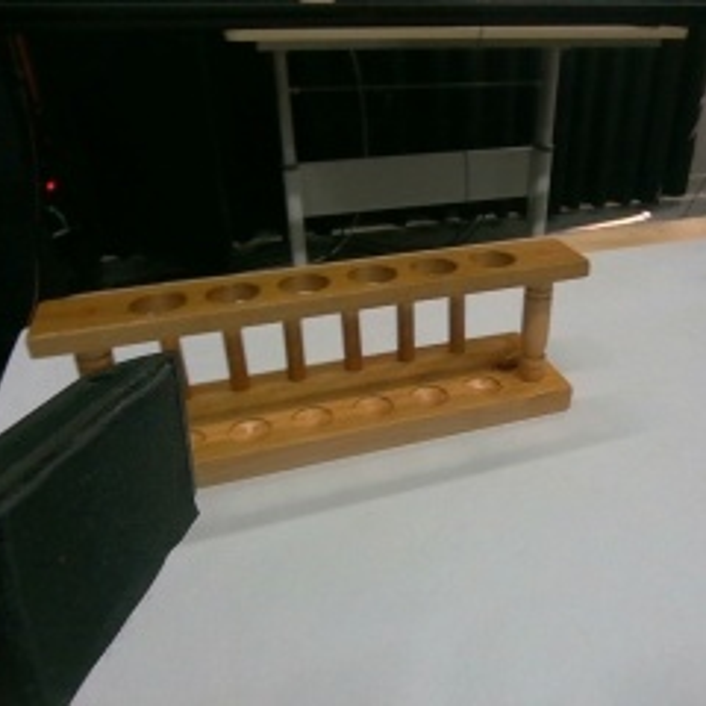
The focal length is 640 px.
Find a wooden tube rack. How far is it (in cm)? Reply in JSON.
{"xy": [310, 413], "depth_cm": 31.8}
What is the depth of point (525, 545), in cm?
26.2
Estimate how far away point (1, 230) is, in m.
1.214
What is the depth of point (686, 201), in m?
2.714
